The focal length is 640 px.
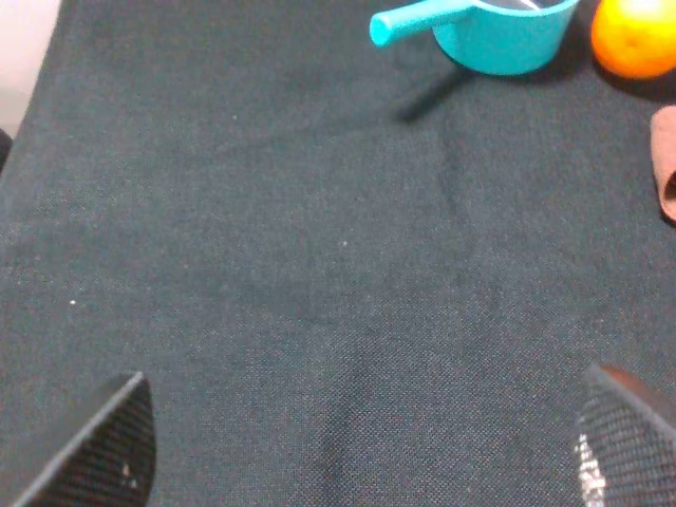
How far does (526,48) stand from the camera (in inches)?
18.60

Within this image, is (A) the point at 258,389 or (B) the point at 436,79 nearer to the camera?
(A) the point at 258,389

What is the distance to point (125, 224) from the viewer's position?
0.424 meters

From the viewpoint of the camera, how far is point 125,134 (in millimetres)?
462

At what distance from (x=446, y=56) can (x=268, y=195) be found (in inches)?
7.54

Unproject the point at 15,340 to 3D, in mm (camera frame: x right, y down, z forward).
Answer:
(-193, 49, 380)

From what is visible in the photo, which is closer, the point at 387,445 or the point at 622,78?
the point at 387,445

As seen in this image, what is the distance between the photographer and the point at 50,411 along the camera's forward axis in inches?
14.18

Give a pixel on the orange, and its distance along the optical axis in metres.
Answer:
(636, 36), 0.454 metres

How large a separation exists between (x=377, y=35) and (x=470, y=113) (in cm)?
10.4

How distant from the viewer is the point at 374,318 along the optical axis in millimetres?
395

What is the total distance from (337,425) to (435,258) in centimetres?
12.8

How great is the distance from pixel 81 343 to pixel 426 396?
204 mm

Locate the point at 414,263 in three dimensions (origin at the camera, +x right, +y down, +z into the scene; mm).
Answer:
(46, 4, 416)

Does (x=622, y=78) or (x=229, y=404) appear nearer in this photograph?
(x=229, y=404)

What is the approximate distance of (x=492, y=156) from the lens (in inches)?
18.24

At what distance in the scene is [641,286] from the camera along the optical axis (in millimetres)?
414

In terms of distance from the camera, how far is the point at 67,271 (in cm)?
40.4
